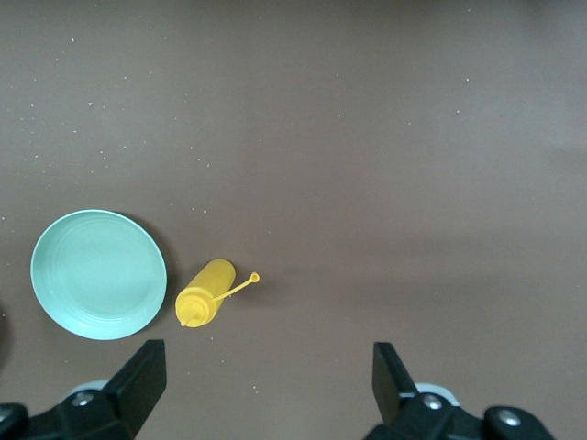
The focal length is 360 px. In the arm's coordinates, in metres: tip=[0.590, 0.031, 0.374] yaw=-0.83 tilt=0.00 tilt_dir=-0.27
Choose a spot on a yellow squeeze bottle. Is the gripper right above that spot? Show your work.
Yellow squeeze bottle: pixel (198, 302)
Going straight down, the gripper lands at: (285, 233)
Gap right in the image: about -0.097 m
Gap up in the image: about -0.056 m
Image right, in the arm's axes = (cos(yaw), sin(yaw)) = (cos(-0.83), sin(-0.83)) = (0.675, -0.738)
Image up, in the arm's axes = (-sin(yaw), cos(yaw)) = (0.738, 0.675)
Move = gap right * image right + gap up * image up = -0.097 * (0.675, -0.738) + (-0.056) * (0.738, 0.675) = (-0.107, 0.034) m
Target = tip + move = (0.590, 0.031) + (-0.107, 0.034) = (0.483, 0.065) m
Length of the move = sqrt((-0.107)^2 + 0.034^2) = 0.112 m
Lined up (within 0.02 m)? 0.112 >= 0.02, so no
